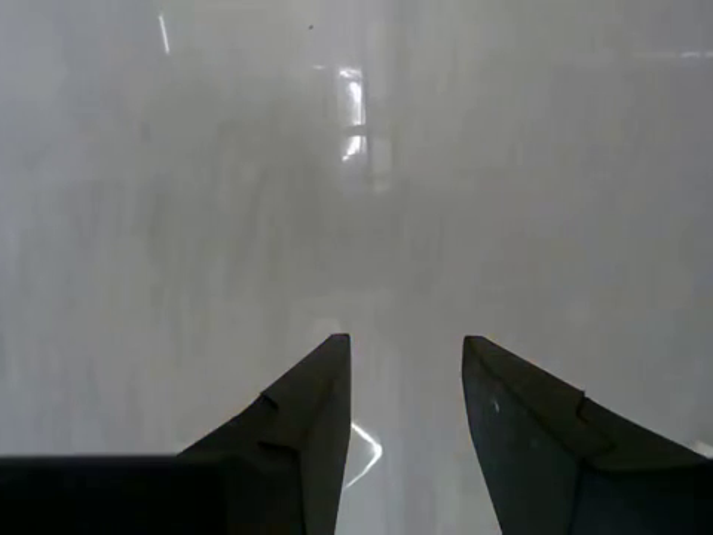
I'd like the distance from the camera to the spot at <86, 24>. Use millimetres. 133
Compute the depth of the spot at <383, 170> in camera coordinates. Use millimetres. 154
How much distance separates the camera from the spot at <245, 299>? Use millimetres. 158
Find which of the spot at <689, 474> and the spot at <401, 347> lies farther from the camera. spot at <401, 347>
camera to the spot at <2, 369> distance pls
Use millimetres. 152
